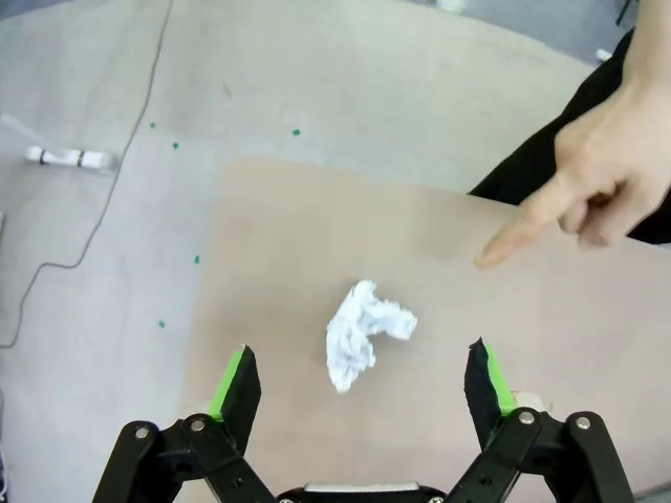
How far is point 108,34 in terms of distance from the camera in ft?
4.131

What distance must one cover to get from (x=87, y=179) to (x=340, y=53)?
3.410 feet

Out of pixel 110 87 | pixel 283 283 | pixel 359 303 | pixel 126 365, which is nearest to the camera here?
pixel 359 303

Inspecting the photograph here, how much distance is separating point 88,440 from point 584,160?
1.555 meters

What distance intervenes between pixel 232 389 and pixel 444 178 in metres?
1.175

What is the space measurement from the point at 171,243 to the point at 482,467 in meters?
1.229

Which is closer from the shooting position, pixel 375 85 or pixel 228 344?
pixel 228 344

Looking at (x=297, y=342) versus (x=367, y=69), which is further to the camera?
(x=367, y=69)

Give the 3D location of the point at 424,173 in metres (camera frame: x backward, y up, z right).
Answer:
(-1.190, 0.267, 0.272)

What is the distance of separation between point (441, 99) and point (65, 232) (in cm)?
144.9

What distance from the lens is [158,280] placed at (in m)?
1.142

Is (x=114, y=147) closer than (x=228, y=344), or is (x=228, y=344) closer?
(x=228, y=344)

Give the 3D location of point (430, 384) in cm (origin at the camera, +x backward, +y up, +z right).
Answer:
(-28.8, -10.2, 7.3)

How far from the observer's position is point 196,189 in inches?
46.40

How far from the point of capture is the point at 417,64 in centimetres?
124.1

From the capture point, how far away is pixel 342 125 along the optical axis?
3.961ft

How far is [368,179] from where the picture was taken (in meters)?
0.306

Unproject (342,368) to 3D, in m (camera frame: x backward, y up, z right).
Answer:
(-0.254, -0.077, 0.002)

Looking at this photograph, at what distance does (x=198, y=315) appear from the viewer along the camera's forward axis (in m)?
0.288

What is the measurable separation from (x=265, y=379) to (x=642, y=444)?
410 millimetres

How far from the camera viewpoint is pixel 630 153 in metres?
0.171

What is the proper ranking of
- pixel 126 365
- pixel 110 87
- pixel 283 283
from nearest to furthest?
pixel 283 283, pixel 126 365, pixel 110 87

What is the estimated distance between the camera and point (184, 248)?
1155 millimetres
